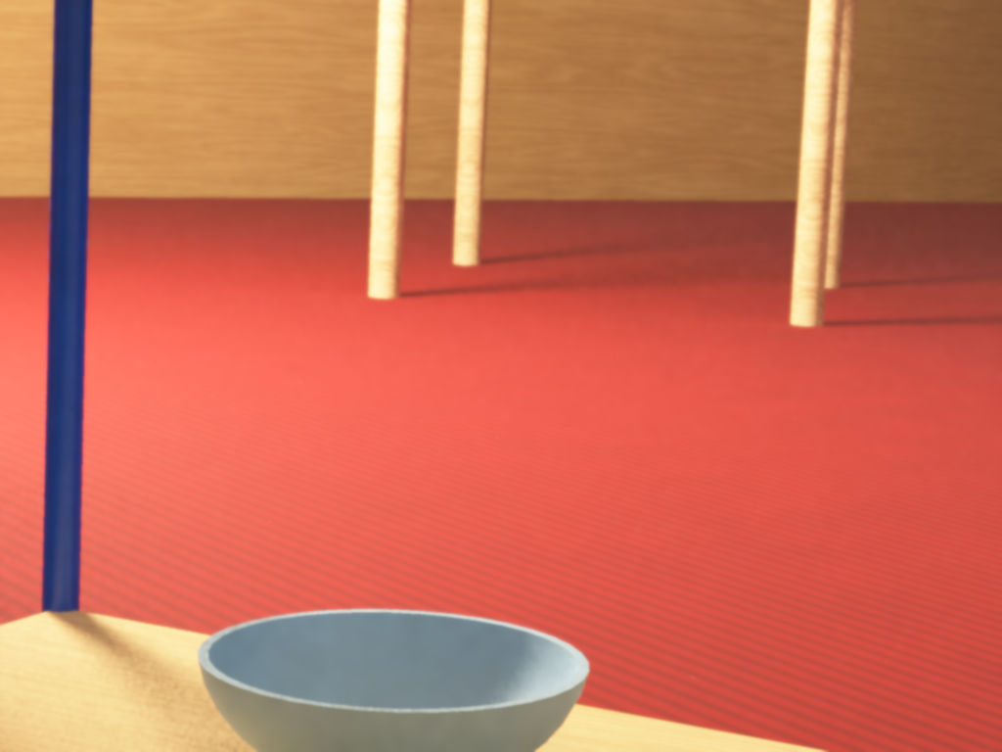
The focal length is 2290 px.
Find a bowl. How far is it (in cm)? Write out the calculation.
Location: (390, 678)
Edge pixels: (203, 680), (585, 680)
Size in the image = 585 - 203 = 382 px
True size ≈ 10.4 cm
Depth = focal length · true size / size in the image = 2290 · 10.4 / 382 = 62.3 cm
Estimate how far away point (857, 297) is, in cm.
227.3
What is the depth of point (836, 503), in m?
1.17
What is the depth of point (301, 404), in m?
1.41
